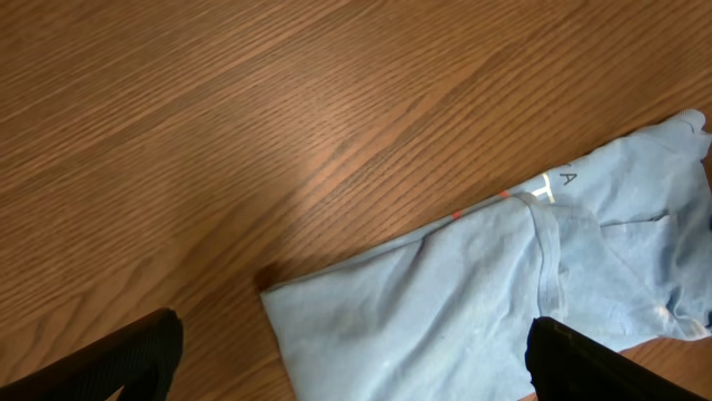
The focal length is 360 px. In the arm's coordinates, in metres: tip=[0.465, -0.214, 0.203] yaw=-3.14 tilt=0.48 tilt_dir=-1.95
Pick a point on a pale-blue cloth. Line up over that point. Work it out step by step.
Pale-blue cloth: pixel (582, 251)
Where the gripper would land: (307, 238)
Error right in the picture ≈ 0.236 m
Error up in the picture ≈ -0.010 m
Picture right, in the arm's axes = (cos(yaw), sin(yaw)) = (cos(-3.14), sin(-3.14)) = (-1.000, -0.002)
Picture up, in the arm's axes = (-sin(yaw), cos(yaw)) = (0.002, -1.000)
Move = error right × picture right + error up × picture up = 0.236 × (-1.000, -0.002) + (-0.010) × (0.002, -1.000) = (-0.236, 0.010) m
New position = tip + move = (0.465, -0.214) + (-0.236, 0.010) = (0.229, -0.204) m
Distance to move = √((-0.236)² + 0.010²) = 0.236 m
Lined up before moving (within 0.02 m)? 0.236 ≥ 0.02, so no
